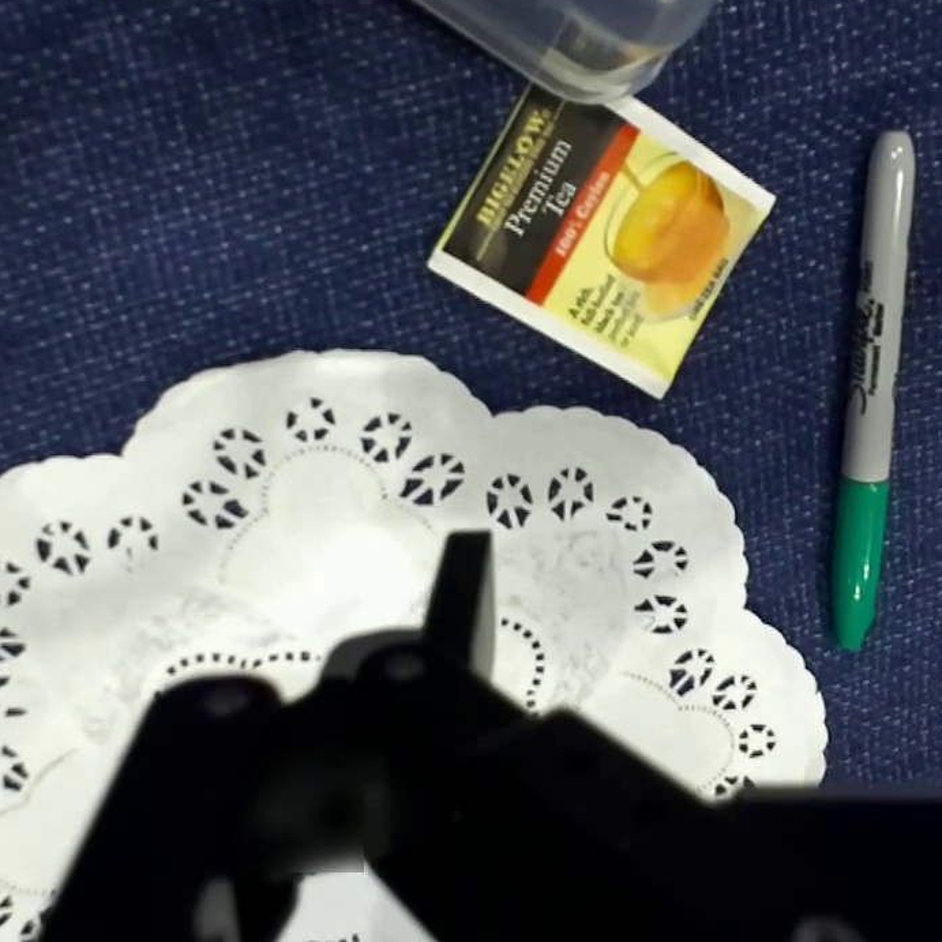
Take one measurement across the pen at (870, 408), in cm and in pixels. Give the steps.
Physical size ≈ 13.1 cm
Edge pixels: (848, 649), (897, 132)
Size in the image = sqrt((897 - 848)^2 + (649 - 132)^2) = 519 px
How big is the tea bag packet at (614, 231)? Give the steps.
Physical size ≈ 6.1 cm
Edge pixels: (488, 158), (719, 292)
Size in the image = sqrt((719 - 488)^2 + (292 - 158)^2) = 267 px
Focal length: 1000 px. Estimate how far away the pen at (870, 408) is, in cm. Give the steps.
Depth = focal length * physical size / size in the image = 1000 * 13.1 / 519 = 25.2 cm
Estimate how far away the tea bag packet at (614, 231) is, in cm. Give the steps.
Depth = focal length * physical size / size in the image = 1000 * 6.1 / 267 = 22.8 cm
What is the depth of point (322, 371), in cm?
22.5
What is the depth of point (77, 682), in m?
0.242
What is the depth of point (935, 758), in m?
0.291
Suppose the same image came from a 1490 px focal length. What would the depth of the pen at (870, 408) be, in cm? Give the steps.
Depth = focal length * physical size / size in the image = 1490 * 13.1 / 519 = 37.6 cm
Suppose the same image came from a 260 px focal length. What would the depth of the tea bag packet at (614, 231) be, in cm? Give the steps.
Depth = focal length * physical size / size in the image = 260 * 6.1 / 267 = 5.9 cm
